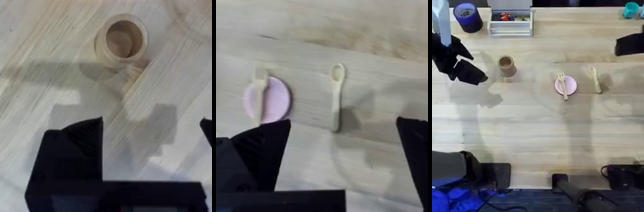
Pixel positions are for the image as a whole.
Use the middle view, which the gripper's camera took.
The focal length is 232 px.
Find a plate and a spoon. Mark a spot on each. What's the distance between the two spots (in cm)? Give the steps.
Plate: at (267, 99), depth ≈ 39.5 cm
Spoon: at (336, 94), depth ≈ 37.8 cm
Difference across the image ≈ 11.8 cm
Depth difference = 39.5 - 37.8 = 1.7 cm
Straight-line distance = √(difference across the image² + depth difference²) = √(11.8² + 1.7²) = 11.9 cm
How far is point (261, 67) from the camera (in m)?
0.40
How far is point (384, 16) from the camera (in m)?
0.37
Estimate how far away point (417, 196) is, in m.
0.36
